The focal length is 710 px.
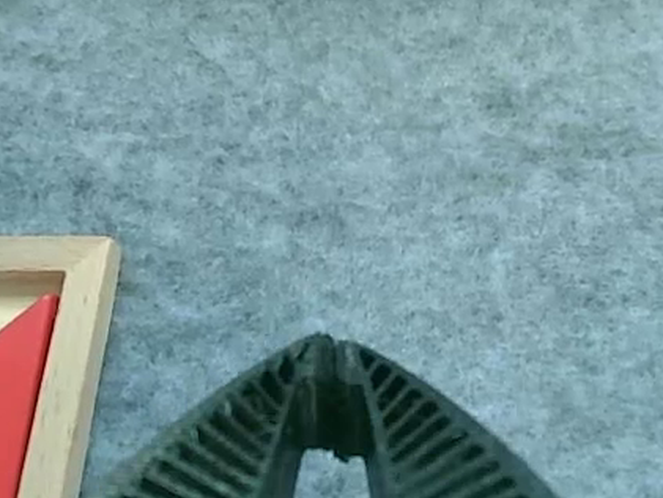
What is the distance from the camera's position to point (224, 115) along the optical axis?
0.201 meters

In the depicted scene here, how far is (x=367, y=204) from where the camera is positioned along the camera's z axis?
18.7 centimetres

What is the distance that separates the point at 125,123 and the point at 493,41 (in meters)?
0.108

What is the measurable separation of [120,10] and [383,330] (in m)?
0.129

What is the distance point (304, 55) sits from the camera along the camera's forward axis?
208 millimetres

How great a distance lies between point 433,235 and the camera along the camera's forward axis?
0.595 ft

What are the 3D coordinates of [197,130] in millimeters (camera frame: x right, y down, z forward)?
(-37, -33, 200)

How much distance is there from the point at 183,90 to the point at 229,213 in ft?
0.141

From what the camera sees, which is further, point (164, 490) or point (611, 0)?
point (611, 0)

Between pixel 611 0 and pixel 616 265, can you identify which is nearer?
pixel 616 265

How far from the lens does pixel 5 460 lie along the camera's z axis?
15.9 cm

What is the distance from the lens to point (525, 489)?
0.278ft

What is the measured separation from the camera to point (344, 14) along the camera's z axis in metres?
0.213

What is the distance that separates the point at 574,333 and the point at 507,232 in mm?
30

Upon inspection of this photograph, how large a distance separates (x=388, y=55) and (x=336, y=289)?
7.4 cm

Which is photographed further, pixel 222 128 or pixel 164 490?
pixel 222 128

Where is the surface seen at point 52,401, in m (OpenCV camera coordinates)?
(-0.061, 0.033, 0.164)

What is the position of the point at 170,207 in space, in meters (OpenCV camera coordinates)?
(-0.042, -0.011, 0.191)

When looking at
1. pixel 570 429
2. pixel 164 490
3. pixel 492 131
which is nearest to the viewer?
pixel 164 490

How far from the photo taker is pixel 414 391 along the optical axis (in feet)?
0.341

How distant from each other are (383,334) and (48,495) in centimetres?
7.9

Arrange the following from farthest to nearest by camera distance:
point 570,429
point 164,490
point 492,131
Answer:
point 492,131 > point 570,429 > point 164,490

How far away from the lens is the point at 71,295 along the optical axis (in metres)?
0.174
